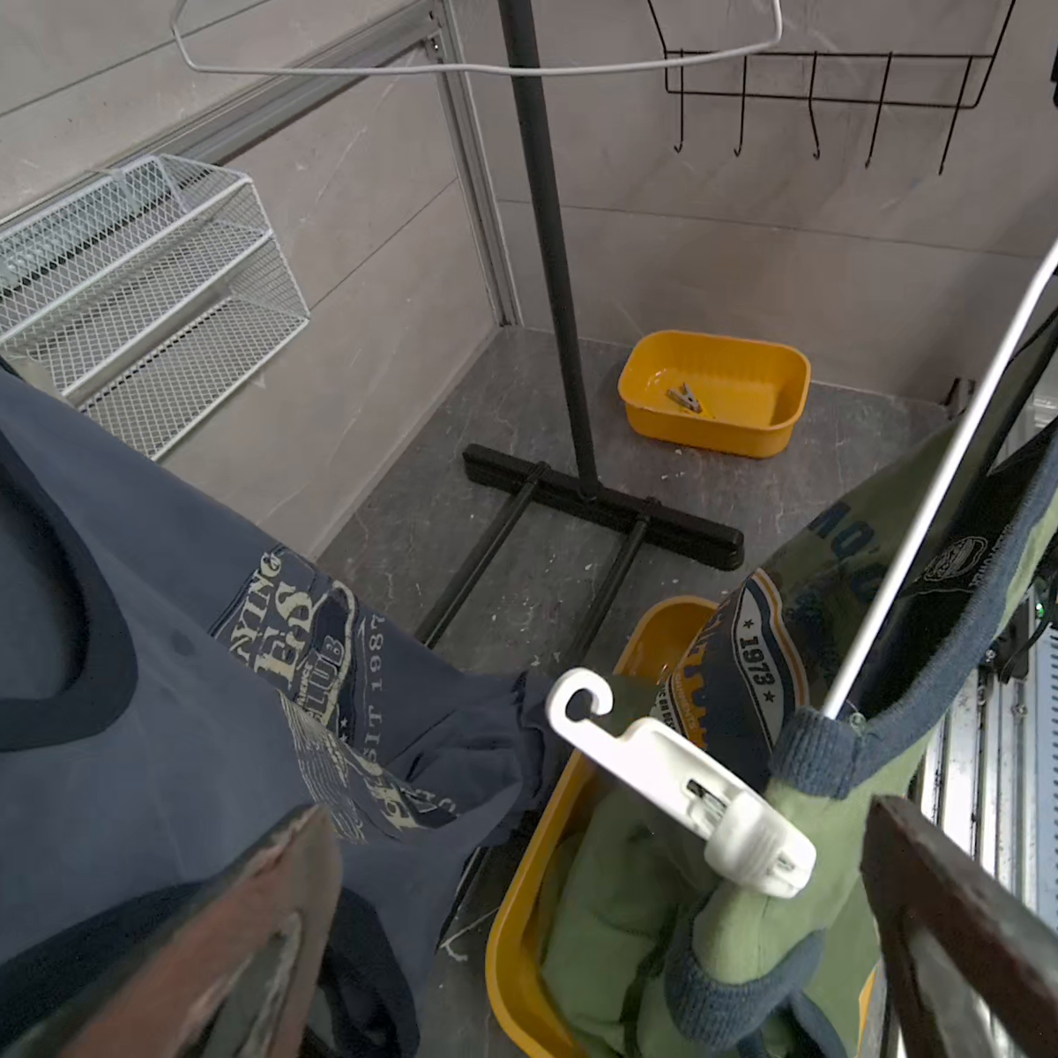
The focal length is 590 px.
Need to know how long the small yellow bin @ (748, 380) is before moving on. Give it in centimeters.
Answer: about 25.8 cm
